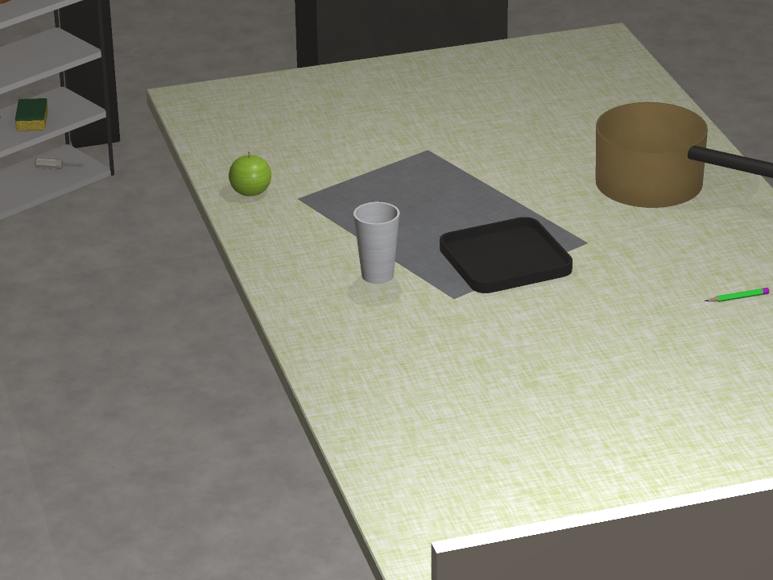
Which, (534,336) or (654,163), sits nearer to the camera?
(534,336)

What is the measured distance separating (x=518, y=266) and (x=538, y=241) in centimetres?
7.9

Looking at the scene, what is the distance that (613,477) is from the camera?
123.67 inches

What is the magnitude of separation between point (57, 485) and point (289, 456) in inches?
15.67

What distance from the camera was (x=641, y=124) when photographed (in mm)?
3853

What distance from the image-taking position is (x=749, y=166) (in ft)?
11.882

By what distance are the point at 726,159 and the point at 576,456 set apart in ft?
2.215

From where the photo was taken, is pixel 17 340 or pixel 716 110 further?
pixel 716 110

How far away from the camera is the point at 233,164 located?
3.772 m

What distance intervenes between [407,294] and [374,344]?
0.463 feet

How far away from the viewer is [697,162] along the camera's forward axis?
3738 millimetres

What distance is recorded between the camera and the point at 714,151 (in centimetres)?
367.6

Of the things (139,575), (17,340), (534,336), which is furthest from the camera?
(17,340)

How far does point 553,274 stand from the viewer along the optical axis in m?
3.560

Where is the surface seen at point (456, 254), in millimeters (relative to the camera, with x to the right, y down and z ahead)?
(102, -51, 3622)

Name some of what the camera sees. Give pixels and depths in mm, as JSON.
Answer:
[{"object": "pencil", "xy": [740, 295], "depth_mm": 3507}, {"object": "pot", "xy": [658, 155], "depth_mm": 3694}]

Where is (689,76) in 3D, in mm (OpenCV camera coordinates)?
(675, -476, 5499)

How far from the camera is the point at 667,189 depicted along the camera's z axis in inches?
146.82
